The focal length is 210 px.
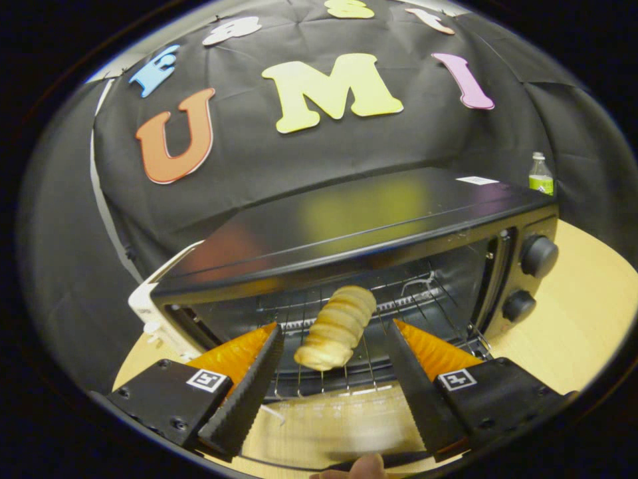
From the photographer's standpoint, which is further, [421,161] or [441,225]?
[421,161]

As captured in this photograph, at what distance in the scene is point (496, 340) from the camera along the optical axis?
0.153 meters

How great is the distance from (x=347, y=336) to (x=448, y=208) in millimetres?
134

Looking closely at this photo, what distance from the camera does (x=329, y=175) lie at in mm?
496

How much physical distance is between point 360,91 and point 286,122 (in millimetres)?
225

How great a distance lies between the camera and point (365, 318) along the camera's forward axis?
0.177 metres

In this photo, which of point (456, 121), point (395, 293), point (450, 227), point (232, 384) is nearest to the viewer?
point (232, 384)

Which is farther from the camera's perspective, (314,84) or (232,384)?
(314,84)

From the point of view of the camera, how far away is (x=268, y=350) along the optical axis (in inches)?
4.27

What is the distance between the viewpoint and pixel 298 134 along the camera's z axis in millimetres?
469

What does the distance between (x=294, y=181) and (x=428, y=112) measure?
1.429ft

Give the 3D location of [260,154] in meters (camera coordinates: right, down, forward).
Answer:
(-0.151, -0.245, 0.483)

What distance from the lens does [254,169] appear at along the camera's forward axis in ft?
1.622

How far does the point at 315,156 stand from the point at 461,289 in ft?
1.489

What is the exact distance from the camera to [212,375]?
65 mm

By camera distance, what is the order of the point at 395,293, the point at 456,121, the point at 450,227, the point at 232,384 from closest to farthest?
the point at 232,384 < the point at 450,227 < the point at 395,293 < the point at 456,121

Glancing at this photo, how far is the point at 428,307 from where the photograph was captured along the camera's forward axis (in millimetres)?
217

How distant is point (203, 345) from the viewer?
14.7 cm

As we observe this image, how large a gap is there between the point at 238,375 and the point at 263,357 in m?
0.023

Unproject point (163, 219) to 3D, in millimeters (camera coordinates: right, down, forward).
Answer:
(-482, -73, 525)

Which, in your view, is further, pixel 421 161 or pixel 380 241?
pixel 421 161

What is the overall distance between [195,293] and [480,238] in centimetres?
16.7

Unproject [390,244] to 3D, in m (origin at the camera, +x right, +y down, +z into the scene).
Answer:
(0.033, 0.003, 0.095)
